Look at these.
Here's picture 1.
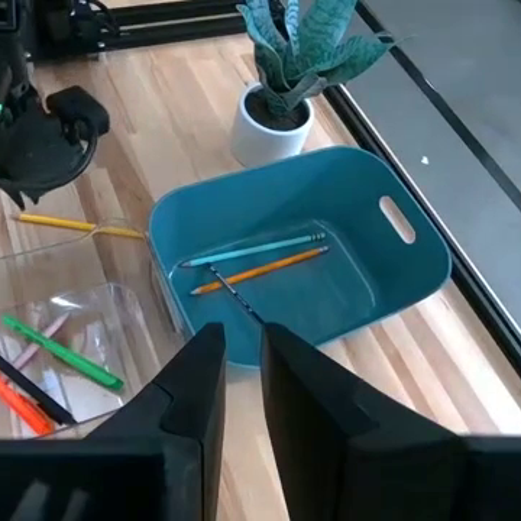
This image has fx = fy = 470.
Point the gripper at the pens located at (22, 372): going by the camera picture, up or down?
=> Down, as the camera sees it.
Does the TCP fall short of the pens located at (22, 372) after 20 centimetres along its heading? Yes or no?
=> yes
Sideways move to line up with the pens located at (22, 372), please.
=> 19.2 centimetres left.
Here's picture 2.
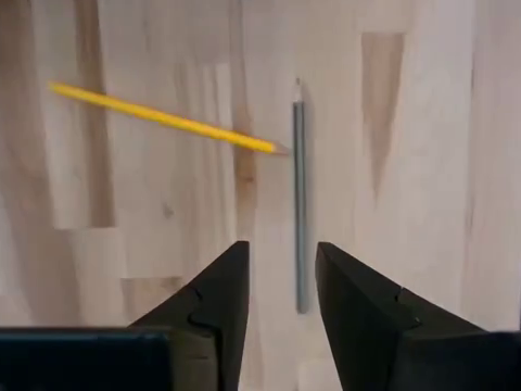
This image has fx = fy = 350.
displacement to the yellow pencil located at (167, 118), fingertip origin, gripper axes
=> 7.3 centimetres left, 2.4 centimetres up and 15.5 centimetres forward from the fingertips.
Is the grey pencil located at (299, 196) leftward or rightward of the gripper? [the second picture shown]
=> The answer is right.
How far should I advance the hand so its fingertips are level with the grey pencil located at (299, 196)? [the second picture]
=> Close to 15.4 centimetres.
